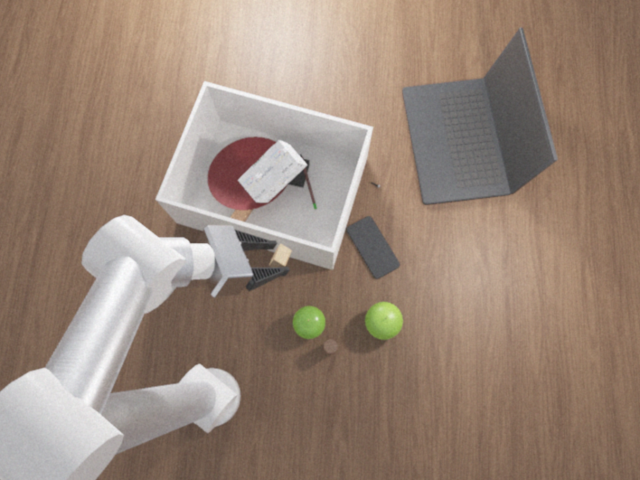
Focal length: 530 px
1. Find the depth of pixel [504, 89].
About 128.0 centimetres.
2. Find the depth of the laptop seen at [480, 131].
About 134.0 centimetres.
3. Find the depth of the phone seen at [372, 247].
About 126.6 centimetres.
